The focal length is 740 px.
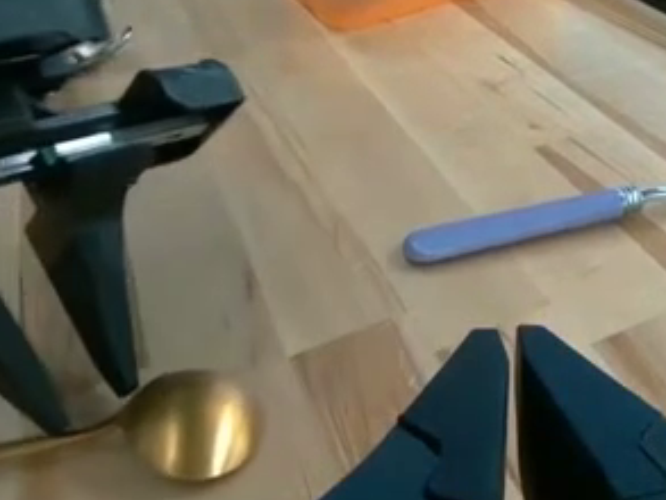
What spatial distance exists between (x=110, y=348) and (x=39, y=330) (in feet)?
0.204

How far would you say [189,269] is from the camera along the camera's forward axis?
1.002ft

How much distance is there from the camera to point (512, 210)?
0.979 feet

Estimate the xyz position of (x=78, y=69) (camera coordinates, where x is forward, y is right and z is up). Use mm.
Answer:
(476, -154, 111)

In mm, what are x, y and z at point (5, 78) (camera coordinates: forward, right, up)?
(229, -94, 50)

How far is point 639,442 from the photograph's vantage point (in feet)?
0.218

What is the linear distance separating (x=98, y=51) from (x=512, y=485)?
1.293ft

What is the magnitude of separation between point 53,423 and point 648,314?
0.192 meters

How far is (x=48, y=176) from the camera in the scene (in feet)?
0.808

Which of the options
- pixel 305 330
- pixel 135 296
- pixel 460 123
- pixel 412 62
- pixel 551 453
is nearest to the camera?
pixel 551 453

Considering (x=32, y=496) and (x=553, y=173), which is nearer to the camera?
(x=32, y=496)

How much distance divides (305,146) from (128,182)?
12.9cm

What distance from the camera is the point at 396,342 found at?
0.834 feet

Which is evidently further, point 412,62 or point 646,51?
point 412,62

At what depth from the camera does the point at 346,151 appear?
1.165 ft

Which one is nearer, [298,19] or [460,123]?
[460,123]

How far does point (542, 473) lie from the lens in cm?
8.0

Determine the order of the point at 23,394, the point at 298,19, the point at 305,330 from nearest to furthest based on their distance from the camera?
1. the point at 23,394
2. the point at 305,330
3. the point at 298,19

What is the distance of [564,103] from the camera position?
1.165 ft

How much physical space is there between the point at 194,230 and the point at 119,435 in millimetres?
105

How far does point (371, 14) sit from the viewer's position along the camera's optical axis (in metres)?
0.460

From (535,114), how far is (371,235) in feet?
0.375

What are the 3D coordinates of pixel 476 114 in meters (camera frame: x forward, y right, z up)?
(0.361, 0.072, 0.067)
